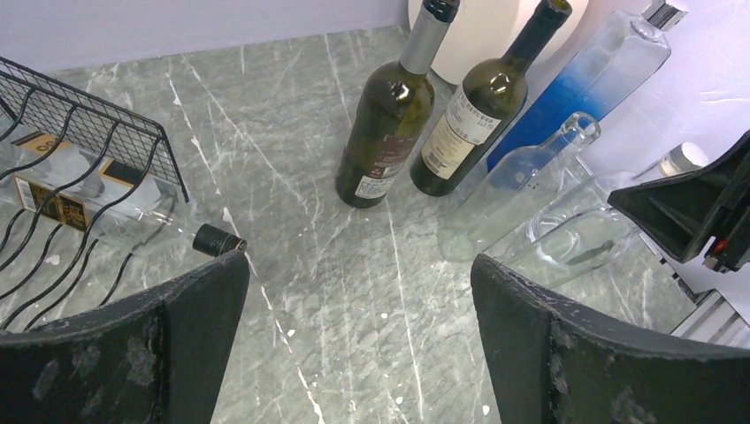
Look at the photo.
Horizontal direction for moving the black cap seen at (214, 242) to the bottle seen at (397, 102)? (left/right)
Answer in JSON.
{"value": "right"}

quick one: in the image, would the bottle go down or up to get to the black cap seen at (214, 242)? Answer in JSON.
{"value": "down"}

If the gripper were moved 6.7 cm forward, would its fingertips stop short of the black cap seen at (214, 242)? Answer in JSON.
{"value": true}

